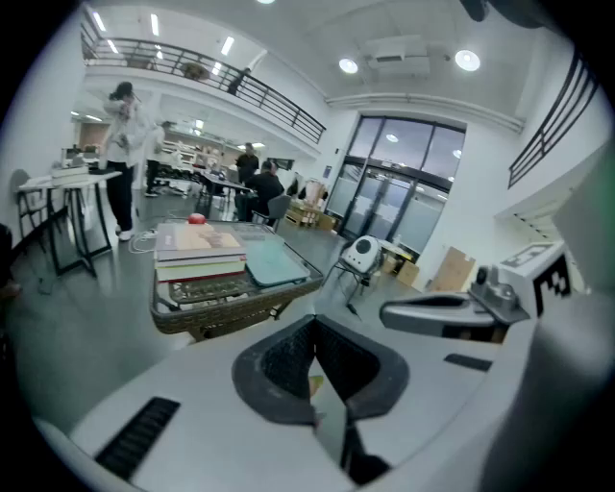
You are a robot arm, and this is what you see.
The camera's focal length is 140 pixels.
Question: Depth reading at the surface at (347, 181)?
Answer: ~4.49 m

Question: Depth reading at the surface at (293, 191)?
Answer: ~5.15 m

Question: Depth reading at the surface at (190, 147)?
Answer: ~2.78 m

